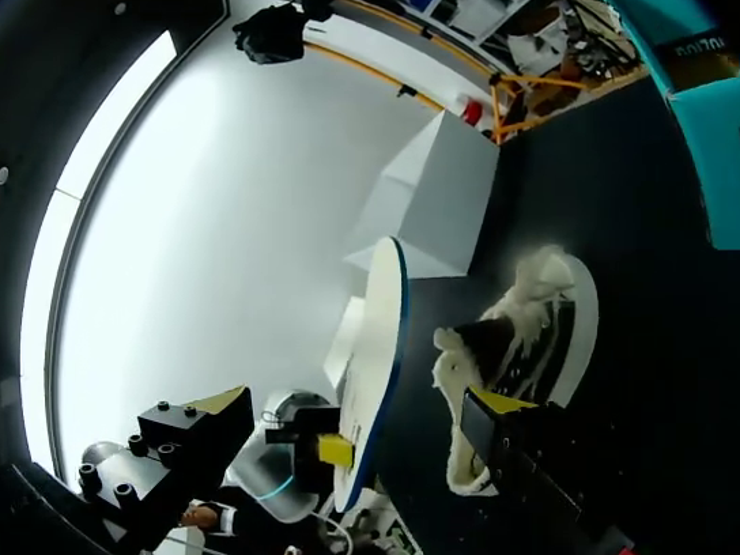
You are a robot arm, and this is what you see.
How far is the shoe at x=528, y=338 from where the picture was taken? Around 0.7ft.
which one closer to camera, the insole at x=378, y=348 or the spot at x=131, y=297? The insole at x=378, y=348.
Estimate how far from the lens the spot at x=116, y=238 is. Around 4.0ft.
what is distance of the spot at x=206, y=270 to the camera Around 4.5ft.
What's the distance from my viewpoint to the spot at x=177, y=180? Around 4.4ft.
